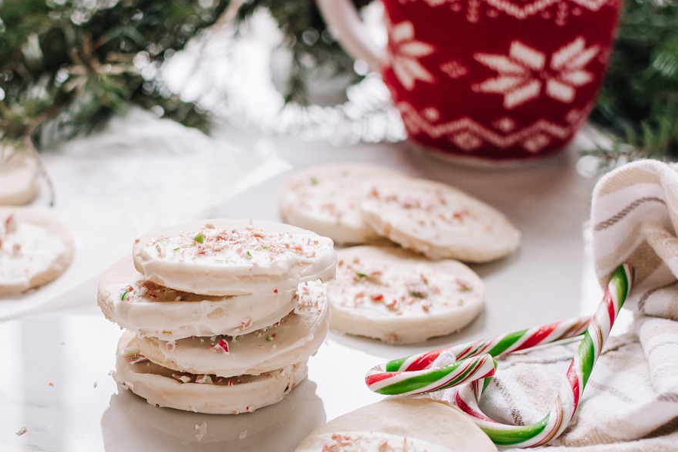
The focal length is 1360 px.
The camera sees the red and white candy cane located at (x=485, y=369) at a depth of 18 in.
